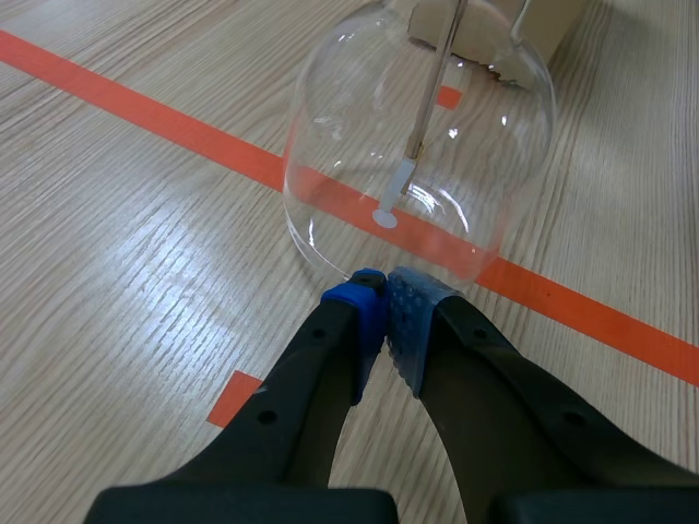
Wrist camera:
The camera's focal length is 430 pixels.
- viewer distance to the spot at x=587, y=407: 6.9 cm
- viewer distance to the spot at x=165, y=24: 26.0 cm
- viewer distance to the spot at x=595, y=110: 27.5 cm
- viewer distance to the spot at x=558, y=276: 20.1 cm
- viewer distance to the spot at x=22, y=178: 18.8 cm
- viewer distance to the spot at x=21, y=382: 14.6 cm
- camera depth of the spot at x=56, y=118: 20.9 cm
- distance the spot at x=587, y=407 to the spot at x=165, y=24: 30.0 cm
